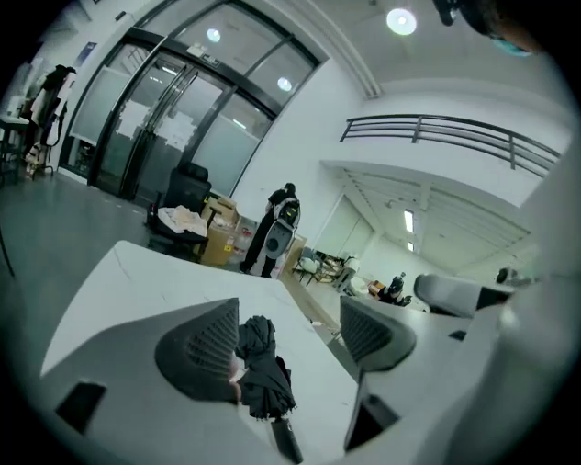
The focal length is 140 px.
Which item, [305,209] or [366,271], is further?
[366,271]

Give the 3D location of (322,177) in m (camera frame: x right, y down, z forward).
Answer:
(0.700, -1.194, 2.864)

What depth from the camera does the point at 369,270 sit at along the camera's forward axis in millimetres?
5338

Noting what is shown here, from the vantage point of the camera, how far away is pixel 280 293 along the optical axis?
59.5 cm

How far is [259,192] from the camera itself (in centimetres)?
234.5

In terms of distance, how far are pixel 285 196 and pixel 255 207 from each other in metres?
0.84

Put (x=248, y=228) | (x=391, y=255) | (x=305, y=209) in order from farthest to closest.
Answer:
1. (x=391, y=255)
2. (x=305, y=209)
3. (x=248, y=228)

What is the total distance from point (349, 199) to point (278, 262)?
2960 millimetres

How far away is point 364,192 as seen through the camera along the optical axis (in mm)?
3445

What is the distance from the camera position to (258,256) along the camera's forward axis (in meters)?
1.91

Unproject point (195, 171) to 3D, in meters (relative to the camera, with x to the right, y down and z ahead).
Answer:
(-1.150, -0.736, 1.398)

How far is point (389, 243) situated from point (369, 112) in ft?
15.77

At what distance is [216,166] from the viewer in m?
2.04

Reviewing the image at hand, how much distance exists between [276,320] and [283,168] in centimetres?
242.6

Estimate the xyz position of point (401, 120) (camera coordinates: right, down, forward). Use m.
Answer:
(1.933, -1.944, 1.619)

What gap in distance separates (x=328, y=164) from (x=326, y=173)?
0.691ft

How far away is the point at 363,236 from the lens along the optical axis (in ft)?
16.94

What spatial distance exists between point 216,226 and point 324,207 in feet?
8.03

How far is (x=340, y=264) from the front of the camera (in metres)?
4.90

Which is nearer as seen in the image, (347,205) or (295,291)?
(295,291)

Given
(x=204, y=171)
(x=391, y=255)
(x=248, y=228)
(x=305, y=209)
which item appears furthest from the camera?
(x=391, y=255)

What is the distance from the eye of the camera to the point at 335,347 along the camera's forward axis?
1.29 metres

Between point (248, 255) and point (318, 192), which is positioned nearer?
point (248, 255)
